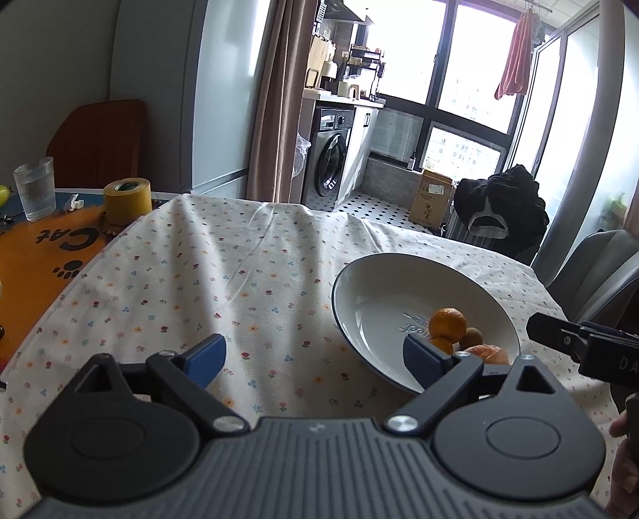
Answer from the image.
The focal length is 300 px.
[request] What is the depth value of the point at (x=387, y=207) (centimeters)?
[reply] 259.0 centimeters
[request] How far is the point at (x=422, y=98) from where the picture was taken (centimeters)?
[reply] 227.4 centimeters
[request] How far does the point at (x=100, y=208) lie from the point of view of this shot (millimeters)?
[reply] 403 millimeters
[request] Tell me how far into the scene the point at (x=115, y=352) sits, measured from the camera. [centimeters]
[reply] 20.4 centimeters
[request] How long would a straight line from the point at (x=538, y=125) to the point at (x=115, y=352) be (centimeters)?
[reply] 234.6 centimeters
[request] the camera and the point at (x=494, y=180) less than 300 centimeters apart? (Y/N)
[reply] Y
